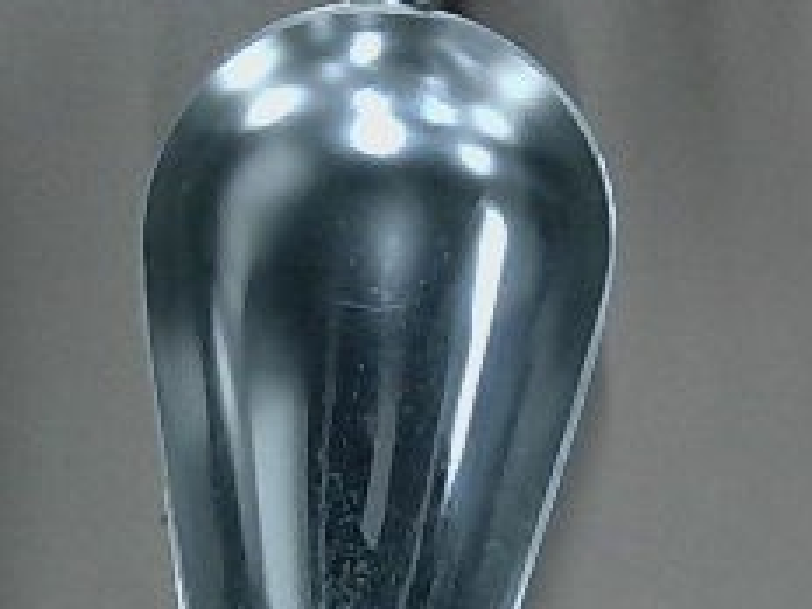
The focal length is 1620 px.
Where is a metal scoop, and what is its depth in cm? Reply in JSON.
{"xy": [376, 201], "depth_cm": 32.7}
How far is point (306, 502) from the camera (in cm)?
34.2
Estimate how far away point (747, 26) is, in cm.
37.5
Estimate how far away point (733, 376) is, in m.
0.37
